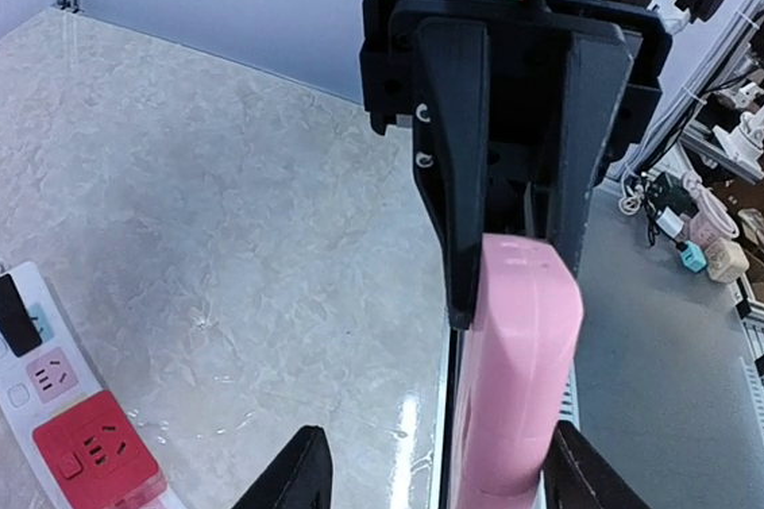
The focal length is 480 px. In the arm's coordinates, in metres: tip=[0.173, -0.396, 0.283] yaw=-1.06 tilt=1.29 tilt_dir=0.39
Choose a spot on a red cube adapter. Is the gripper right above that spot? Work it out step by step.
Red cube adapter: pixel (108, 474)
Where the gripper would land: (435, 444)
Gap right in the image ≈ -0.116 m
Gap up in the image ≈ 0.008 m, ignoring height (the point only appears below the landing spot because of the viewpoint)
Image right, in the arm's axes = (cos(yaw), sin(yaw)) = (cos(-1.06), sin(-1.06)) = (0.489, -0.872)
Image up, in the arm's axes = (-sin(yaw), cos(yaw)) = (0.872, 0.489)
Move = gap right * image right + gap up * image up = -0.116 * (0.489, -0.872) + 0.008 * (0.872, 0.489) = (-0.050, 0.105) m
Target = tip + move = (0.173, -0.396) + (-0.050, 0.105) = (0.123, -0.291) m
Distance to move = sqrt((-0.050)^2 + 0.105^2) = 0.116 m
Lined up (within 0.02 m)? 0.116 >= 0.02, so no
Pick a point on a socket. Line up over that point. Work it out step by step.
Socket: pixel (51, 373)
Where the gripper would land: (435, 444)
Gap right in the image ≈ -0.195 m
Gap up in the image ≈ 0.071 m
Image right, in the arm's axes = (cos(yaw), sin(yaw)) = (cos(-1.06), sin(-1.06)) = (0.489, -0.872)
Image up, in the arm's axes = (-sin(yaw), cos(yaw)) = (0.872, 0.489)
Move = gap right * image right + gap up * image up = -0.195 * (0.489, -0.872) + 0.071 * (0.872, 0.489) = (-0.033, 0.205) m
Target = tip + move = (0.173, -0.396) + (-0.033, 0.205) = (0.140, -0.191) m
Distance to move = sqrt((-0.033)^2 + 0.205^2) = 0.208 m
Lined up before the move (within 0.02 m)? 0.208 >= 0.02, so no
